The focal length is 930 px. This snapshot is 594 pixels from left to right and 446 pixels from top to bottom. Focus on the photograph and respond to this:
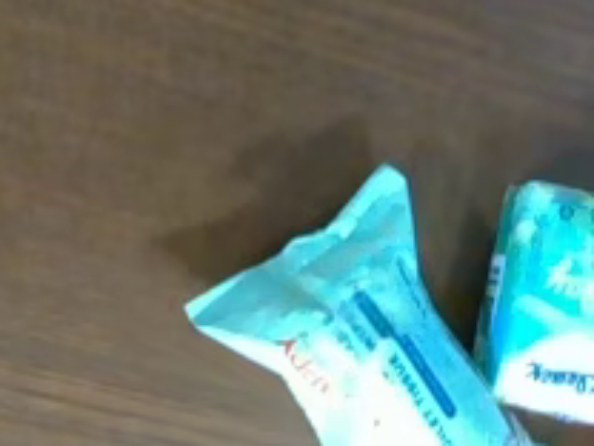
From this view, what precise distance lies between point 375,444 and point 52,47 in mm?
178

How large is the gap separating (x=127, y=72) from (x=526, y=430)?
0.651 feet

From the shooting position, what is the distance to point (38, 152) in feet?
1.081

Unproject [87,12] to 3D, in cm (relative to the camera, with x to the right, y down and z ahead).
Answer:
(-7.6, -7.6, 32.9)

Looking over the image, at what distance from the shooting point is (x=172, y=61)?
335 mm

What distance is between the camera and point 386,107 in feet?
1.142

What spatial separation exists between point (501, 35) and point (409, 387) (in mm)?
133

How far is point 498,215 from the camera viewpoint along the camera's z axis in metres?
0.356

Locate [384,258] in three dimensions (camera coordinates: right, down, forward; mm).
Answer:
(27, 12, 319)

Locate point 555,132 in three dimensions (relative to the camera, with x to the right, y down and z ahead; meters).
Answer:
(0.090, -0.032, 0.358)

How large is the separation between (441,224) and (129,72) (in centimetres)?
12.6

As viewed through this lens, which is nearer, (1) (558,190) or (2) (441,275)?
(1) (558,190)

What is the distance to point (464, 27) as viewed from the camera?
350mm

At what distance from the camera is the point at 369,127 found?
1.140 feet

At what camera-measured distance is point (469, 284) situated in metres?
0.357

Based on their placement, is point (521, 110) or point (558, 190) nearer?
point (558, 190)

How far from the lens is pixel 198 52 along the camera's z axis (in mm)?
336

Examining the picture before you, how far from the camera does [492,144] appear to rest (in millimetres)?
355

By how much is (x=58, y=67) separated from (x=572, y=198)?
0.599 ft

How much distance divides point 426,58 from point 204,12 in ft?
0.267
